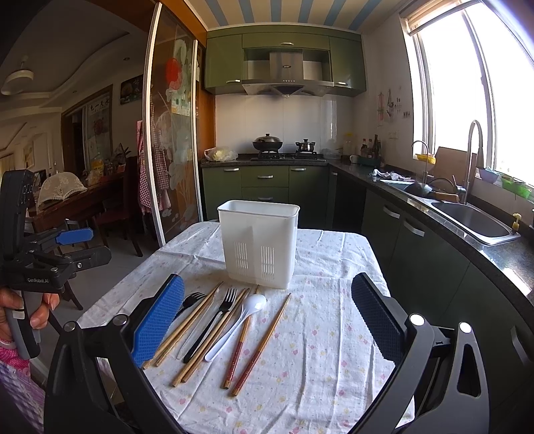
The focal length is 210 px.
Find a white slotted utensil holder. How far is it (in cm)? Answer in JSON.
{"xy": [259, 242], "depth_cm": 36.4}
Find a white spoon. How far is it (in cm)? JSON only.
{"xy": [244, 317], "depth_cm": 31.6}
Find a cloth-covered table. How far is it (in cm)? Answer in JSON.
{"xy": [334, 334], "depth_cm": 27.8}
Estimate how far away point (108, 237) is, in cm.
210.0
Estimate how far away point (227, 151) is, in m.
2.003
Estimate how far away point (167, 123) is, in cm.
126.8
